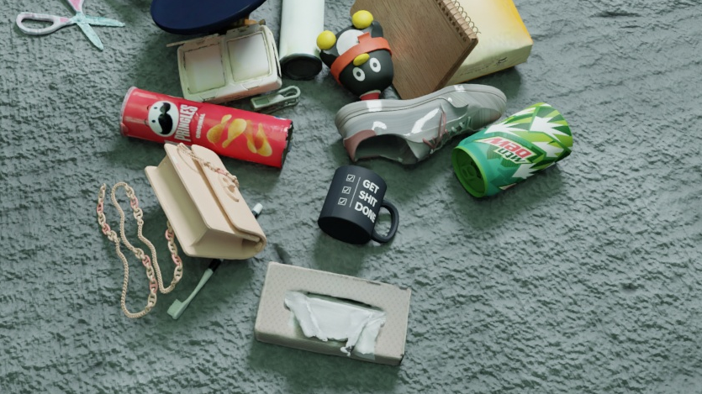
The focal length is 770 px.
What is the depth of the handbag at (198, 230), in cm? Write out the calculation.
Opposite edges: (120, 306), (262, 229)
Real size across the line of sight ≈ 21.1 cm
Size in the image = sqrt((262 - 120)^2 + (306 - 229)^2) = 162 px
Depth = focal length * real size / size in the image = 770 * 21.1 / 162 = 100.3 cm
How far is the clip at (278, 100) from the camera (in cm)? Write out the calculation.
Opposite edges: (252, 107), (300, 92)
Real size across the line of sight ≈ 7.4 cm
Size in the image = sqrt((300 - 252)^2 + (107 - 92)^2) = 50 px
Depth = focal length * real size / size in the image = 770 * 7.4 / 50 = 114.0 cm
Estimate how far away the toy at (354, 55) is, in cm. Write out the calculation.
Opposite edges: (342, 30), (381, 97)
Real size across the line of sight ≈ 11.2 cm
Size in the image = sqrt((381 - 342)^2 + (97 - 30)^2) = 78 px
Depth = focal length * real size / size in the image = 770 * 11.2 / 78 = 110.6 cm
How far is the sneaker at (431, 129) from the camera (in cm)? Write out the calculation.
Opposite edges: (338, 132), (506, 103)
Real size across the line of sight ≈ 23.1 cm
Size in the image = sqrt((506 - 338)^2 + (132 - 103)^2) = 170 px
Depth = focal length * real size / size in the image = 770 * 23.1 / 170 = 104.6 cm
